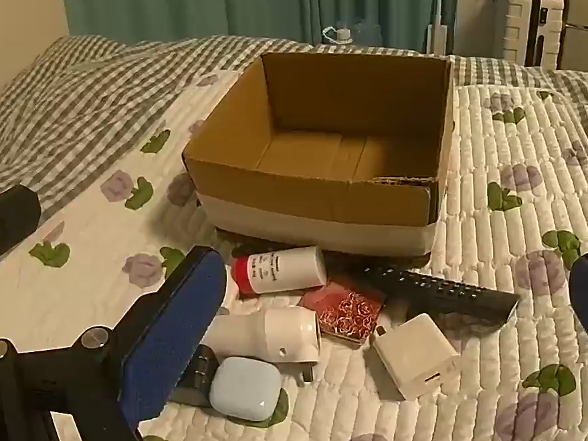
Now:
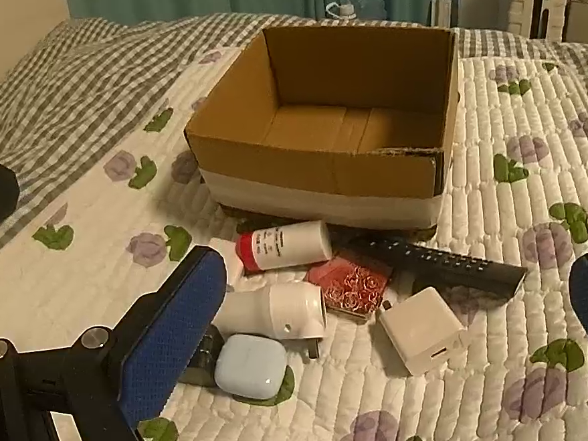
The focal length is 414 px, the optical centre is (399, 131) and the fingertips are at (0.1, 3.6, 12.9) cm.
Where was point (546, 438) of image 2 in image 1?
out of view
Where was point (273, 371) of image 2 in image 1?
[267, 394]
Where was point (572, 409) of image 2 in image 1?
[564, 433]
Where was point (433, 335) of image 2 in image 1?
[426, 360]
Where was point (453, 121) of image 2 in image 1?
[447, 149]
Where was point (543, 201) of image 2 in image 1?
[536, 229]
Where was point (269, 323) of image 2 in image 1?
[264, 346]
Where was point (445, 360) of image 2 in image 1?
[438, 385]
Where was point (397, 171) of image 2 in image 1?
[392, 199]
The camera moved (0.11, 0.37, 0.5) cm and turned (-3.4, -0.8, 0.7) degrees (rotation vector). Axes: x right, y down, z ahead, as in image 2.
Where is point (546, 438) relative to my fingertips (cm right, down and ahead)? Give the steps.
In image 1: out of view, so can't triangulate
Depth ≈ 16.4 cm
Right of the camera ≈ 7.8 cm
Down from the camera ≈ 16.2 cm
Offset = (right, down, depth) - fingertips = (7.8, 16.2, 16.4) - (0.1, 3.6, 12.9) = (7.7, 12.6, 3.5) cm
Is that point where the fingertips would close? no
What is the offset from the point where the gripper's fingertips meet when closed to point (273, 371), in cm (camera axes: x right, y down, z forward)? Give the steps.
In image 1: (267, 394)
Lens distortion: too large to triangulate
Depth ≈ 24.0 cm
Right of the camera ≈ -8.7 cm
Down from the camera ≈ 16.5 cm
Offset = (right, down, depth) - fingertips = (-8.7, 16.5, 24.0) - (0.1, 3.6, 12.9) = (-8.8, 12.9, 11.1) cm
Is that point where the fingertips would close? no
